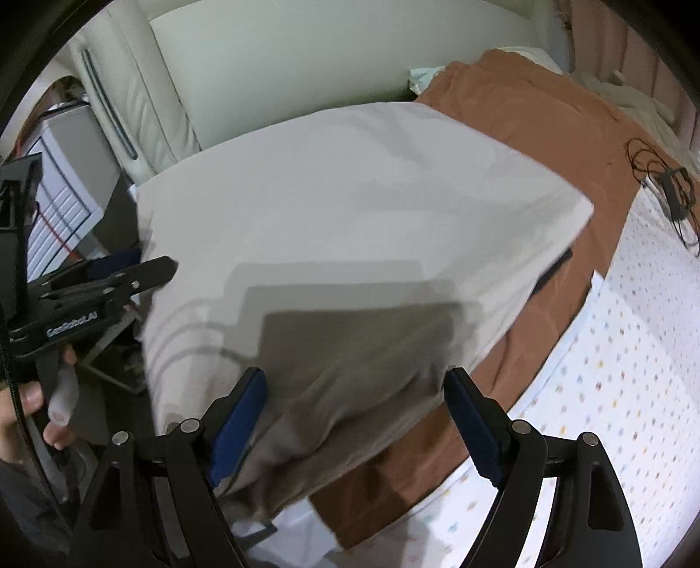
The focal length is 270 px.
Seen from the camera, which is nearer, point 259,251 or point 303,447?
point 303,447

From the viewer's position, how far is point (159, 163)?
269mm

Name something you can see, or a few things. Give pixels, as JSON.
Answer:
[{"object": "dotted white sheet", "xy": [635, 327]}]

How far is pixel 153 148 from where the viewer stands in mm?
251

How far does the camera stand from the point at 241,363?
0.393 feet

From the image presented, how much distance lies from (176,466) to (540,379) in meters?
0.193

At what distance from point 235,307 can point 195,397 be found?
0.170 ft

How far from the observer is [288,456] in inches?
3.92

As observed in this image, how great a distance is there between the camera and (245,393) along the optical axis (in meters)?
0.086

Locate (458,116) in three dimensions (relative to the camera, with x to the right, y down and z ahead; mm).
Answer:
(166, -287, 326)

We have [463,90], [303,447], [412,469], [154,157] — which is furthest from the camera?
[463,90]

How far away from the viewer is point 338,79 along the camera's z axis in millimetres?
368

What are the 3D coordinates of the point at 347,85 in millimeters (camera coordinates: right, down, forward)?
(-9, -399, 384)

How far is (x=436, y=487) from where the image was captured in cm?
12.2

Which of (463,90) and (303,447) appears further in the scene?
(463,90)

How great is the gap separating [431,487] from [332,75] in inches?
22.33

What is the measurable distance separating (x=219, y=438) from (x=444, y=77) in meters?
0.586

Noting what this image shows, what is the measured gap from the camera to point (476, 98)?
32.2 centimetres
